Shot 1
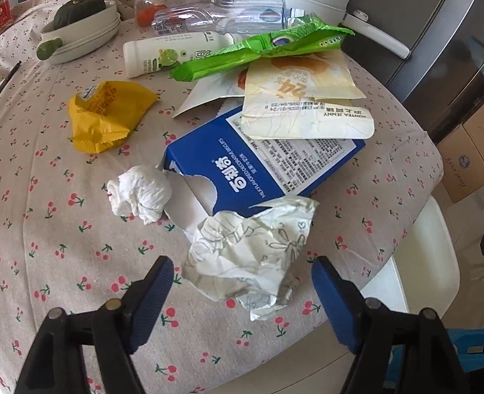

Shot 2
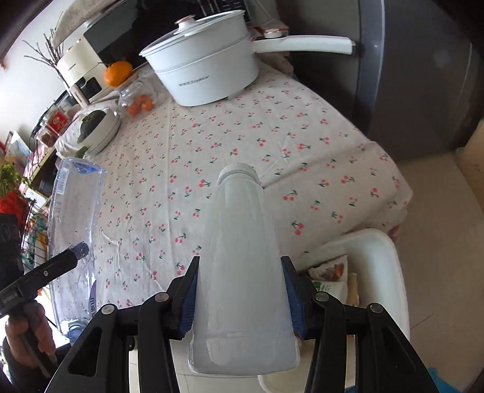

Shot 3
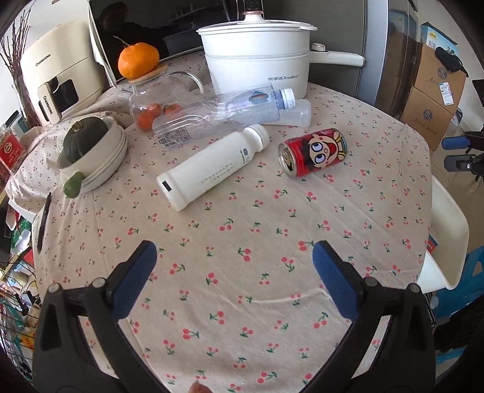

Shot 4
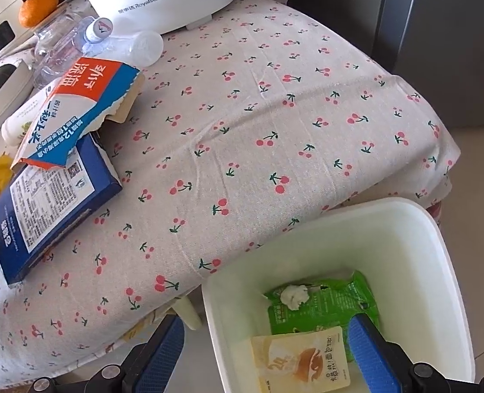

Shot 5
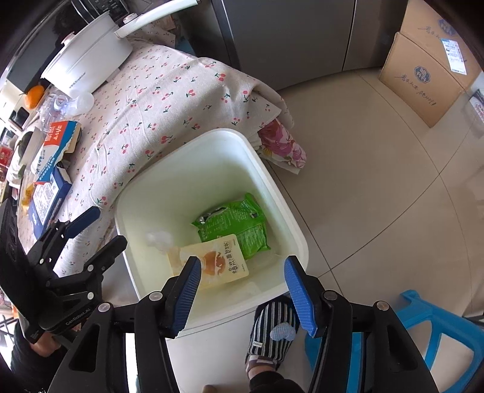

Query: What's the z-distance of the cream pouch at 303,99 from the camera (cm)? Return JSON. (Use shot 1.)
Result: {"estimate_cm": 13.9}
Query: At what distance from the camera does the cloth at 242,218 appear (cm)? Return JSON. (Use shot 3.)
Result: {"estimate_cm": 21.2}
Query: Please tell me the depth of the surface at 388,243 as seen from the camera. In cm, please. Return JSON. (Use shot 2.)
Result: {"estimate_cm": 20.3}
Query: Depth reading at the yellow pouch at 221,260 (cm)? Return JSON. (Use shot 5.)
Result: {"estimate_cm": 35.2}
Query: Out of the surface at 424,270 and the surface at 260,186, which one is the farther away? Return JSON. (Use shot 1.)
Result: {"estimate": "surface at 424,270"}
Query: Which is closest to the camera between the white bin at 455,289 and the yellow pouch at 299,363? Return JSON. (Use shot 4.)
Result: {"estimate": "white bin"}
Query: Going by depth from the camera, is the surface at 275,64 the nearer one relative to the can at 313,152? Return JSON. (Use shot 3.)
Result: {"estimate": false}
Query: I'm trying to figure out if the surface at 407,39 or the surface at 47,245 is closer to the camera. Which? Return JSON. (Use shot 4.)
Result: {"estimate": "surface at 47,245"}
